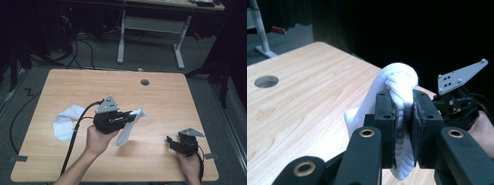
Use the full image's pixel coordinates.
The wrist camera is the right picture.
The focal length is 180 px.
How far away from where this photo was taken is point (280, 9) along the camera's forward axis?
198.3 centimetres

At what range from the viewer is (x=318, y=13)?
4.377 ft

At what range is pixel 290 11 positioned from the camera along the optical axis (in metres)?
2.077

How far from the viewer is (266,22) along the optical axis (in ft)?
6.347

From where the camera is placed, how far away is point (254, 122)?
13.87 inches

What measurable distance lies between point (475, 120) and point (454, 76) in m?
0.081

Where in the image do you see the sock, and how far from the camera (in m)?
[395,83], 0.111 m

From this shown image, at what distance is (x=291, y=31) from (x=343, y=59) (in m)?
1.844

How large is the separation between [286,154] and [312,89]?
0.172 m

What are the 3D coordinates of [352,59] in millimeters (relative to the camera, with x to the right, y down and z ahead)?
(-54, -106, 580)

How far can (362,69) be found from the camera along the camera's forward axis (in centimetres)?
54.2

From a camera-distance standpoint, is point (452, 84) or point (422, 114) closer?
point (422, 114)

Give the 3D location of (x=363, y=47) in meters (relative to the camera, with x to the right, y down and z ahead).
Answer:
(-0.042, -0.303, 1.228)

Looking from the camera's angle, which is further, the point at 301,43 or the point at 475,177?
the point at 301,43

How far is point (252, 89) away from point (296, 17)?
203.7cm

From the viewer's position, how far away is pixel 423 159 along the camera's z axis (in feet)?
0.258

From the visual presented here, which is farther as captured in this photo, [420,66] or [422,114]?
[420,66]

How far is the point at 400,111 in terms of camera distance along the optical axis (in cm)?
9.5
